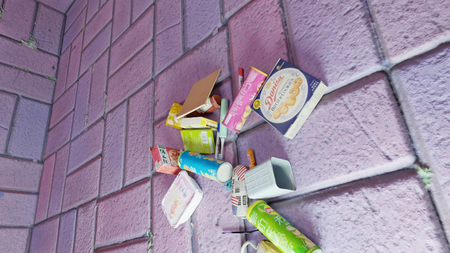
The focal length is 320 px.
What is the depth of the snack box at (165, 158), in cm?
124.2
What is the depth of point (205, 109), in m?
1.178
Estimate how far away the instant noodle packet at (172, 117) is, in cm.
132.0
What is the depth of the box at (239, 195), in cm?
98.8
